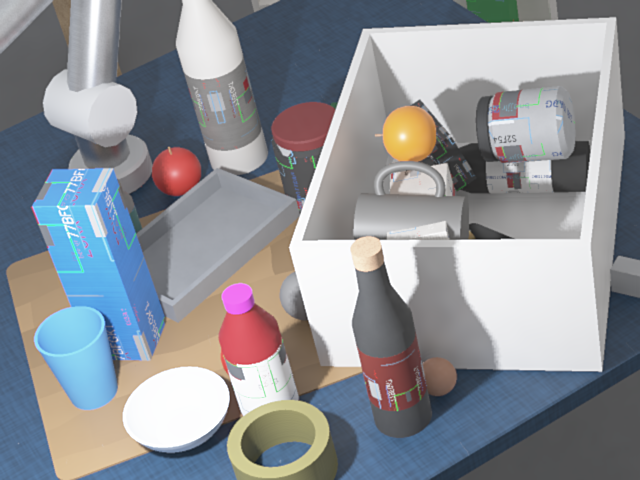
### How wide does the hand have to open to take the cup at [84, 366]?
Around 0.07 m

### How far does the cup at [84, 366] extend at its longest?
Around 0.11 m

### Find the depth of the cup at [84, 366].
Around 1.57 m

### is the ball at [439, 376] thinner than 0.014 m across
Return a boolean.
False

